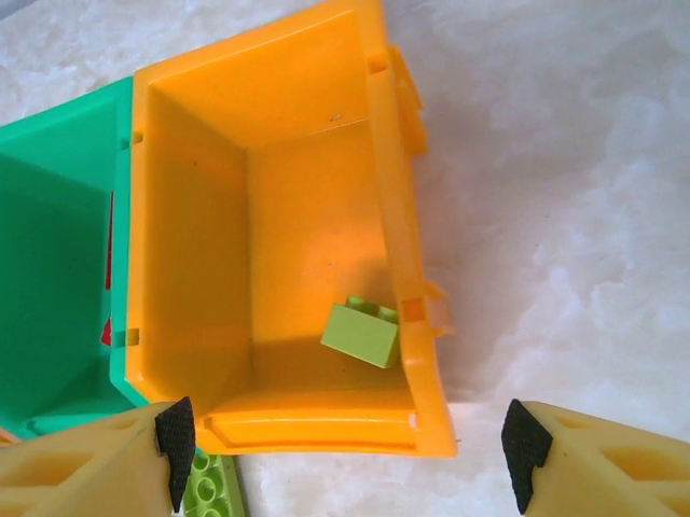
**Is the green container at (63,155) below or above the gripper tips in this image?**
Above

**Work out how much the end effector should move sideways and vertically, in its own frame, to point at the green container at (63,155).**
Left: 16.6 centimetres / up: 2.2 centimetres

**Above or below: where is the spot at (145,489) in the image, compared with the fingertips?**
Below

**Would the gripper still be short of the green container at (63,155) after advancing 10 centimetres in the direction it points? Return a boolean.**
True

